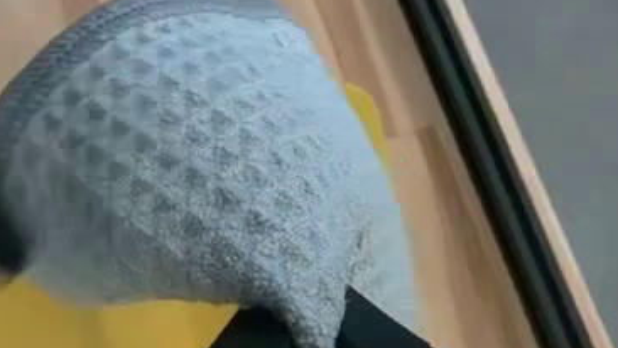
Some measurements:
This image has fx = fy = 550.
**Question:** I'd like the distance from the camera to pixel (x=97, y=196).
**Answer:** About 0.095 meters

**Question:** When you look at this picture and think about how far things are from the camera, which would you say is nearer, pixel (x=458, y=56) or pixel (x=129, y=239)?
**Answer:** Pixel (x=129, y=239)

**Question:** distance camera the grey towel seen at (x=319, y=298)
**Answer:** About 0.085 meters

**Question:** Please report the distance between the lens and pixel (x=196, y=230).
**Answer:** About 0.089 meters

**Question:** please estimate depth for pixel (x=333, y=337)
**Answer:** About 0.083 meters

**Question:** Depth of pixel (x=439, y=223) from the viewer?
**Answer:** About 0.330 meters

